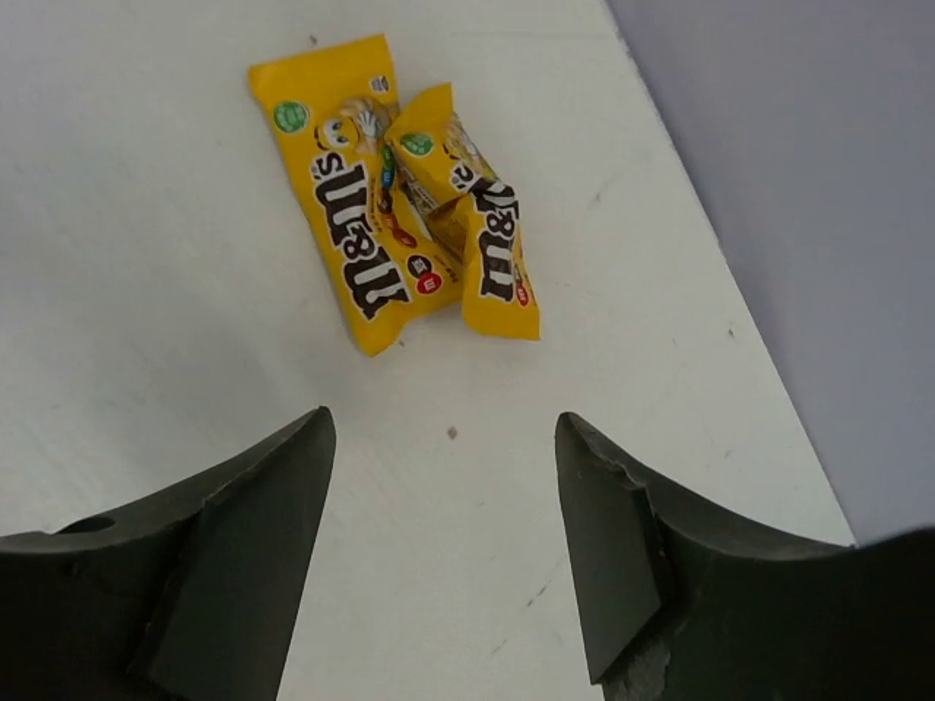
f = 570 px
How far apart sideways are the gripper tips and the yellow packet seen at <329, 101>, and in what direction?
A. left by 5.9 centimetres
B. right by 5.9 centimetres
A
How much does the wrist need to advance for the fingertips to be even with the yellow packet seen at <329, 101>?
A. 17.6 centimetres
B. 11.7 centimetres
A
